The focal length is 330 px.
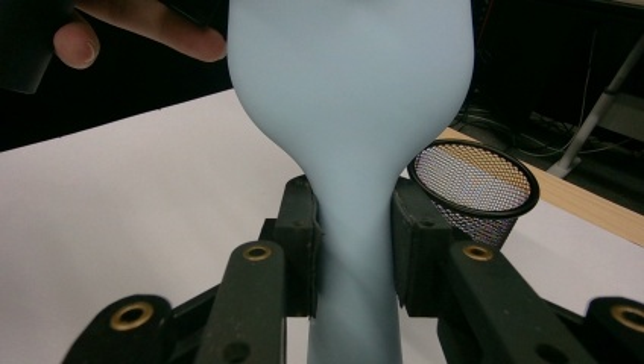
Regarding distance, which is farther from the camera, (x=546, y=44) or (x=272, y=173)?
(x=546, y=44)

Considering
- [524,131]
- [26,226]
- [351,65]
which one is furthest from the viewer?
[524,131]

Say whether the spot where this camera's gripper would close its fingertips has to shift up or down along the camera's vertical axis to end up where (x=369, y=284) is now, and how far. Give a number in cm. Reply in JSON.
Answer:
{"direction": "down", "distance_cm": 2.1}

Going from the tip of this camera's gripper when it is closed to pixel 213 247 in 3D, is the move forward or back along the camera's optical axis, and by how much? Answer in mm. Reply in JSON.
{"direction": "forward", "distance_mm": 183}

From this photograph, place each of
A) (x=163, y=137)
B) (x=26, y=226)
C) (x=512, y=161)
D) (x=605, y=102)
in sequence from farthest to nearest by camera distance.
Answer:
(x=605, y=102) → (x=163, y=137) → (x=26, y=226) → (x=512, y=161)

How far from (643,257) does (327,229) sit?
1.228ft

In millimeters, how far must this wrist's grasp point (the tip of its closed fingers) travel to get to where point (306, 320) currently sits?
167

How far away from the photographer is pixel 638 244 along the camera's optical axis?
351mm

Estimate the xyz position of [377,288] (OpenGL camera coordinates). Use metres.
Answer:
(0.015, -0.028, -0.087)

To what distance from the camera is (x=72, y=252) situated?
28.4 cm

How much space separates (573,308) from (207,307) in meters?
0.308

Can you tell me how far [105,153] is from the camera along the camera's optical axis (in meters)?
0.397

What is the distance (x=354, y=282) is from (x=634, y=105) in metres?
1.653

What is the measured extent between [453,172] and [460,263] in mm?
232

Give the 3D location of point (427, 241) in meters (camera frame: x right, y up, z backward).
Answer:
(0.023, -0.013, -0.072)

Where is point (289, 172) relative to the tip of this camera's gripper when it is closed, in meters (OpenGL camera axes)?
(-0.046, 0.017, -0.274)

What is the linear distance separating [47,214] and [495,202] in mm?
405

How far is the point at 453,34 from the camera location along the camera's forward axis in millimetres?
74

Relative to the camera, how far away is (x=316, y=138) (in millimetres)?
79

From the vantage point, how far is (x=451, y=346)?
0.224 feet

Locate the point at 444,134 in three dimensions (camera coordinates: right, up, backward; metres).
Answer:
(0.187, 0.072, -0.502)

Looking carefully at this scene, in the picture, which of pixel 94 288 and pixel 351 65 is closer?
pixel 351 65

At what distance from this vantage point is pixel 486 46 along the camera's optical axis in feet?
5.667

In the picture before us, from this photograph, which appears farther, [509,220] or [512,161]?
[512,161]

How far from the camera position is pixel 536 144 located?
1648 millimetres

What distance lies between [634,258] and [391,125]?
1.199 ft

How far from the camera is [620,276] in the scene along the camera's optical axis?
28.8 centimetres
